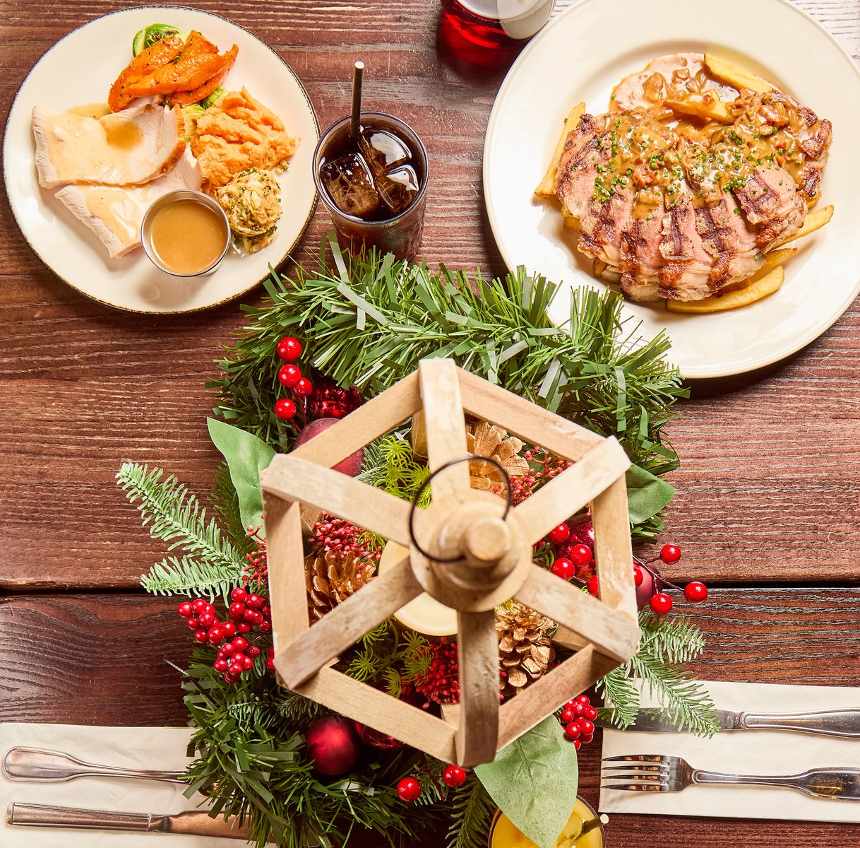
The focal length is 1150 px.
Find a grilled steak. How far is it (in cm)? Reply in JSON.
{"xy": [689, 186], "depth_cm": 91.5}
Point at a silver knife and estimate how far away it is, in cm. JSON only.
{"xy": [123, 820], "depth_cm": 89.8}
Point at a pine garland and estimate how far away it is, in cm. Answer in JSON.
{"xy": [464, 330], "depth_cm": 78.6}
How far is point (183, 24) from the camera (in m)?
0.94
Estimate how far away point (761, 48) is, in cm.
93.0
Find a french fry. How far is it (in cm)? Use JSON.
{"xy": [733, 297], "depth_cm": 91.5}
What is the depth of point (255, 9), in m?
0.97
